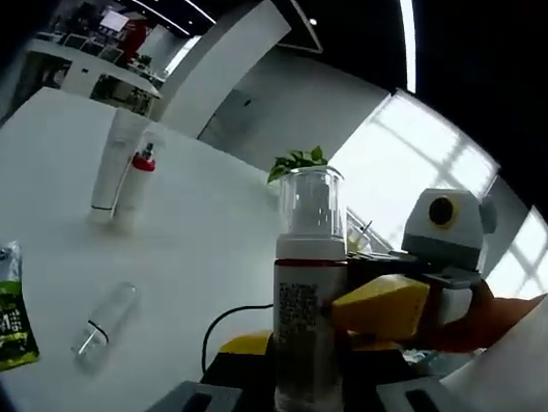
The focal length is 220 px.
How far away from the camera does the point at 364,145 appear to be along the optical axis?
2.450 meters

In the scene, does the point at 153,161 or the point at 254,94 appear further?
the point at 254,94

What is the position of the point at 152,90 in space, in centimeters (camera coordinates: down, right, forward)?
(-132.8, -141.7, 197.1)

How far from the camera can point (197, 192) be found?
2.083 ft

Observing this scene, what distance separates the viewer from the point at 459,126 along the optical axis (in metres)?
1.864

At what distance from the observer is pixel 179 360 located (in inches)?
7.67

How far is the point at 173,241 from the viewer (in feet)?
1.265

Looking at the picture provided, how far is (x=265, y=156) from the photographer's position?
295.8 cm

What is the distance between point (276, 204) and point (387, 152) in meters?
1.894

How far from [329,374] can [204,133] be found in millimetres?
3884

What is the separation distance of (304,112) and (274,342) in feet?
9.977

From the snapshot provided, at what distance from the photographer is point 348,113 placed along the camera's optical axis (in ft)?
8.305

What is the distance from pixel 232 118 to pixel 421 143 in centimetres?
273.7

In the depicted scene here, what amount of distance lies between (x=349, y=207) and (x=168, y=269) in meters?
2.378

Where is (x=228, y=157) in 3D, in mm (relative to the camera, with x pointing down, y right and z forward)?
(-319, -301, 1391)

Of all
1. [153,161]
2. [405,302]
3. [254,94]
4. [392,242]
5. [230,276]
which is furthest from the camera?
[254,94]

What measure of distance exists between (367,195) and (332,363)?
2.530m

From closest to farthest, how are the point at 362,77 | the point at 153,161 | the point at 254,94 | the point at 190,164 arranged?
the point at 153,161, the point at 190,164, the point at 362,77, the point at 254,94

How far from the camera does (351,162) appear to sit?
2.499 m

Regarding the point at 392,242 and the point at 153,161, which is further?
the point at 392,242

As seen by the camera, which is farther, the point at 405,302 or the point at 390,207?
the point at 390,207

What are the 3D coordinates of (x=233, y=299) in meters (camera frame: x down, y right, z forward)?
(0.161, -0.075, 0.358)

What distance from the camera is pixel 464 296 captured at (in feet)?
0.259
